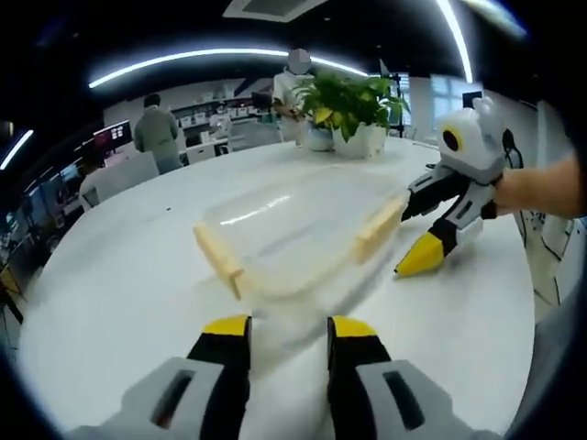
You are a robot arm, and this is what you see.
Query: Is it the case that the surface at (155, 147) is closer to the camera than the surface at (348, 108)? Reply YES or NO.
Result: NO
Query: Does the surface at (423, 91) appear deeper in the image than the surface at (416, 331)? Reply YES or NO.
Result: YES
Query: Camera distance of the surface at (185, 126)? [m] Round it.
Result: 4.2 meters
